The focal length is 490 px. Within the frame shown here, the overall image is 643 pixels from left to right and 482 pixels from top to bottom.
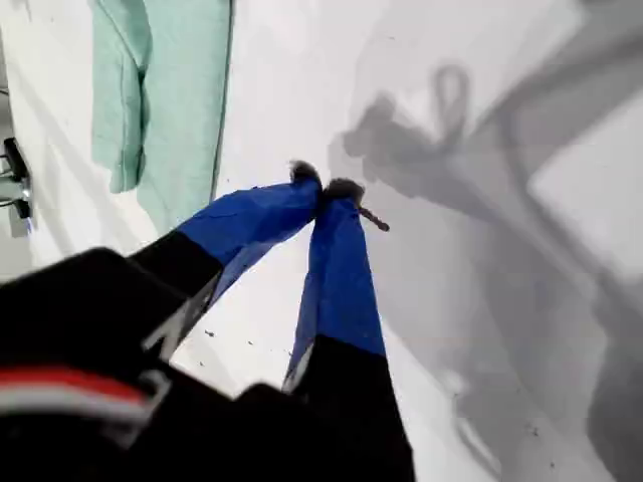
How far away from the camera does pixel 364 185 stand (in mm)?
167

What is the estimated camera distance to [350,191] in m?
0.17

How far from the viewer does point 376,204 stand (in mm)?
166
